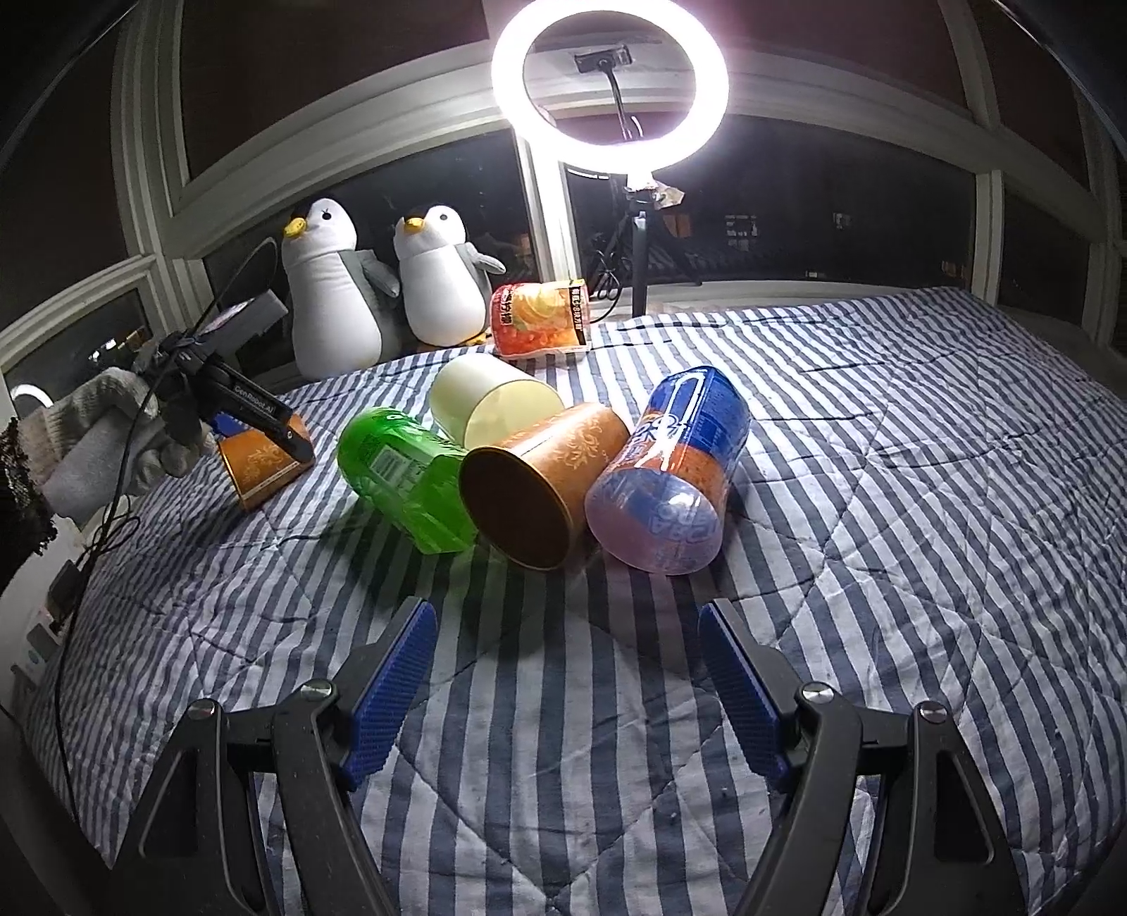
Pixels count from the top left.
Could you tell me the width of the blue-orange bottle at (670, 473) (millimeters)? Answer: I'd say 55 mm.
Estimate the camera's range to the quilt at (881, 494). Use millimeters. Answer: I'd estimate 226 mm.
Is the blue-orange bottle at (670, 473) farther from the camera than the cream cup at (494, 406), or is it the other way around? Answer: The cream cup is further away.
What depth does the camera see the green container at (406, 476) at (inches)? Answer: 8.7 in, roughly.
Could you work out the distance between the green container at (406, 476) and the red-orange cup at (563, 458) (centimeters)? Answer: Estimated: 8.6 cm.
